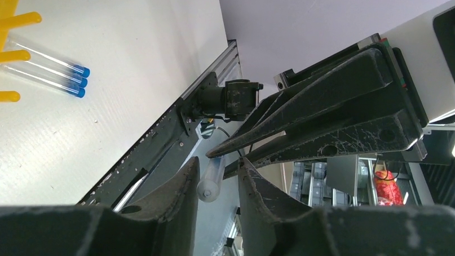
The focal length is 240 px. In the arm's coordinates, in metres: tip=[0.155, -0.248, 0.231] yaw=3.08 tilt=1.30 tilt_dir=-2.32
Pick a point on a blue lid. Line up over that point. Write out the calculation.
Blue lid: at (81, 93)
Going straight down, the gripper lands at: (13, 146)
Offset right in the picture ≈ 0.070 m
Offset up in the picture ≈ 0.058 m
Picture right, in the arm's axes = (cos(yaw), sin(yaw)) = (cos(3.08), sin(3.08)) = (-0.998, 0.062)
Picture up, in the arm's axes = (-sin(yaw), cos(yaw)) = (-0.062, -0.998)
Move = offset right × picture right + offset up × picture up = 0.070 × (-0.998, 0.062) + 0.058 × (-0.062, -0.998) = (-0.073, -0.054) m
New position = tip + move = (0.155, -0.248) + (-0.073, -0.054) = (0.082, -0.302) m
Distance to move = √((-0.073)² + (-0.054)²) = 0.091 m
Lined up before the move (within 0.02 m)? 0.091 ≥ 0.02, so no
